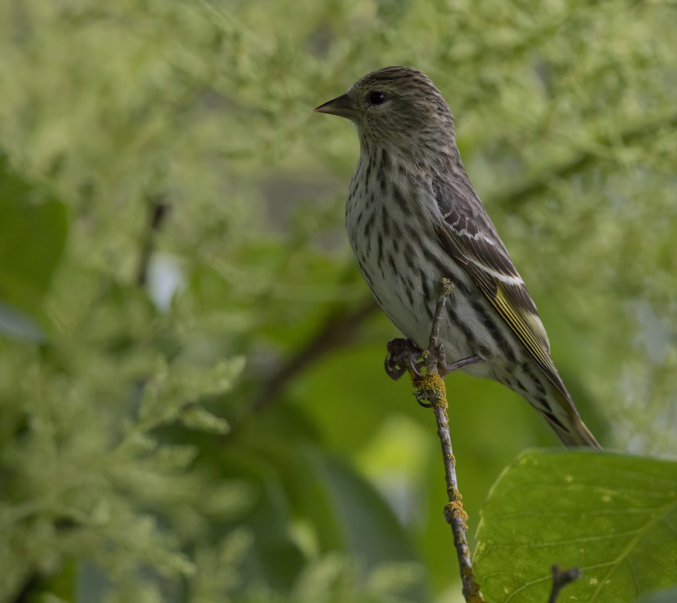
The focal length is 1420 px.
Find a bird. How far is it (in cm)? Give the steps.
Pixel: (439, 244)
Opposite edges: (355, 82), (566, 445)
Span in pixels = √((566 - 355)² + (445 - 82)²) = 420 px
Physical span ≈ 12.2 cm
Depth = focal length × physical span / span in pixels = 1420 × 12.2 / 420 = 41.2 cm
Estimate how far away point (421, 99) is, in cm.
41.9
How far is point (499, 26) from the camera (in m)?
0.39
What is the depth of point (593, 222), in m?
0.41
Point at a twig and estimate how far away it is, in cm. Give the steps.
Pixel: (304, 358)
Opposite edges: (222, 437), (372, 297)
Span in pixels = √((372 - 222)² + (437 - 297)²) = 205 px
Physical span ≈ 6.5 cm
Depth = focal length × physical span / span in pixels = 1420 × 6.5 / 205 = 45.0 cm
